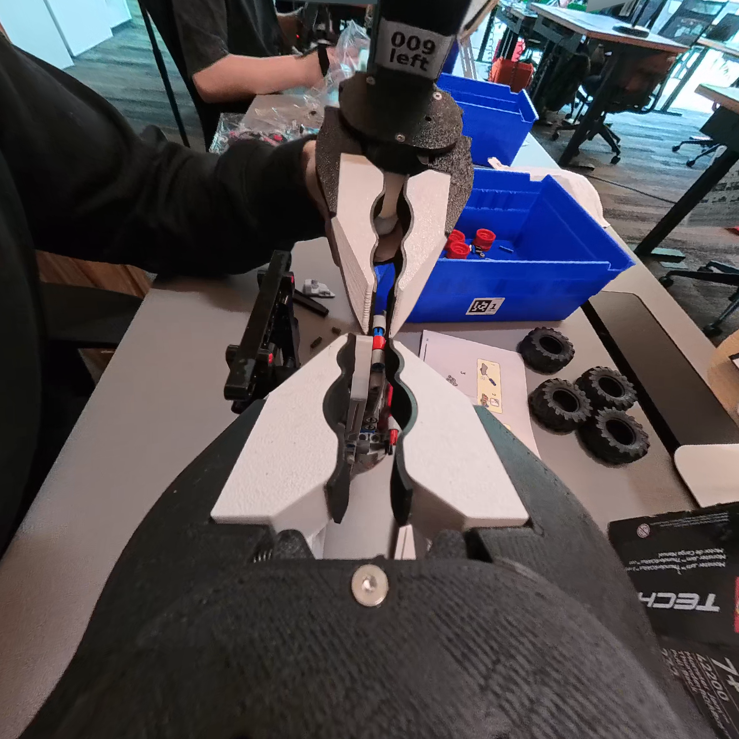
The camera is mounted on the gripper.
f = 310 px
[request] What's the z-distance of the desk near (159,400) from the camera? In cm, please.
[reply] 29.4 cm
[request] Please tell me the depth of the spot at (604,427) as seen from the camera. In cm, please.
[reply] 30.7 cm
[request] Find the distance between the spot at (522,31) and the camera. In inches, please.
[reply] 120.1 in
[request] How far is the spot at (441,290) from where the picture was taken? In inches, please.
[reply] 13.6 in
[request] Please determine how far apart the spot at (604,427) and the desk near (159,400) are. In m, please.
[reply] 0.433 m
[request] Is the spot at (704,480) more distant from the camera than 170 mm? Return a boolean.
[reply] true
